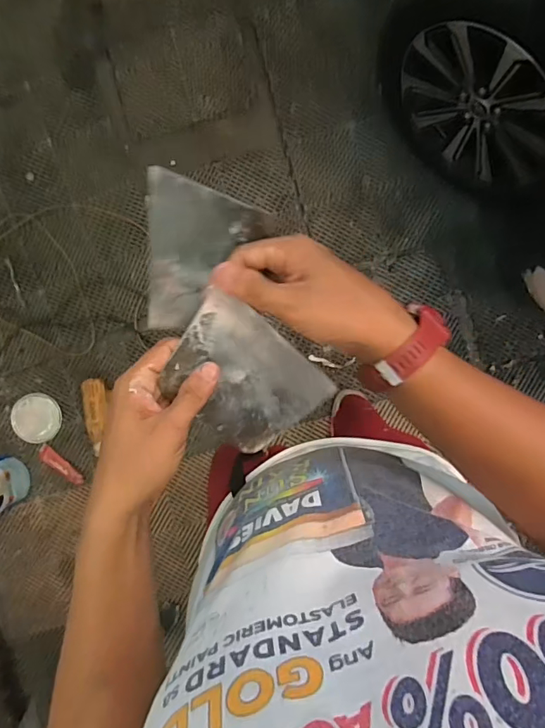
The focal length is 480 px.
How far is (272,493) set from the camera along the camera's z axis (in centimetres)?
43.5

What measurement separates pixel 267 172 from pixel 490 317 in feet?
2.661

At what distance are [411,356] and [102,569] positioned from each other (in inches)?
10.99

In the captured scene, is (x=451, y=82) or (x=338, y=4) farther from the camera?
(x=338, y=4)

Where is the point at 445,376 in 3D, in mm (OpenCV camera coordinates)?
(130, 10, 369)

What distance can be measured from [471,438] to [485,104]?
3.578 feet

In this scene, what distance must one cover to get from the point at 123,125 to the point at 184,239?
135.5cm

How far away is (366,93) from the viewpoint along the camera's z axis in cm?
145.9

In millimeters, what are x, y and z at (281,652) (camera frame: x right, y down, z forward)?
(5, 160, 261)

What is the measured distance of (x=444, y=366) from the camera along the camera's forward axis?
36.9 centimetres

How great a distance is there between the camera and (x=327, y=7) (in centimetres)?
150.4

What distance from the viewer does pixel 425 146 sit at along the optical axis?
1.417m

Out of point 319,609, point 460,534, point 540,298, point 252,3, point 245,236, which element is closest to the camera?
point 319,609

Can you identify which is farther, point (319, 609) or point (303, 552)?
point (303, 552)

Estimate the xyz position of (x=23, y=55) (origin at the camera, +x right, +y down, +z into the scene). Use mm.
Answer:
(-775, -956, 1532)

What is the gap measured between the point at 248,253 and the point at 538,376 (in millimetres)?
1397

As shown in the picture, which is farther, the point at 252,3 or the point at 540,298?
the point at 252,3

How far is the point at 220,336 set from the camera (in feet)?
1.282

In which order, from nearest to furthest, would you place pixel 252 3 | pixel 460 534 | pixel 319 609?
pixel 319 609, pixel 460 534, pixel 252 3

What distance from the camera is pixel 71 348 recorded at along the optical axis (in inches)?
60.99

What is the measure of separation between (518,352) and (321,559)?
1370 millimetres

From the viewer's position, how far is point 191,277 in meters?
0.423

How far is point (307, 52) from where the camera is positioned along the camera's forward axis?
148.8cm
